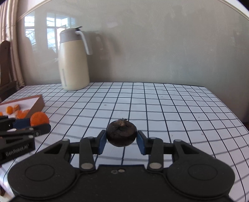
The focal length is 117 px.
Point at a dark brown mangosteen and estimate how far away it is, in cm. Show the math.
Location: (121, 133)
Edge pixels: (117, 119), (125, 146)
Size in pixels = sqrt((125 - 117)^2 + (146 - 119)^2) = 28 px
Real size: about 3.5 cm
Depth = focal length * real size / size in pixels = 117 * 3.5 / 28 = 14.6 cm
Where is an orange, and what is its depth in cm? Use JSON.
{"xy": [40, 119], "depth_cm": 16.9}
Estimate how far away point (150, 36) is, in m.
0.457
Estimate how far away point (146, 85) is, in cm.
50.2
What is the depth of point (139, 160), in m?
0.191
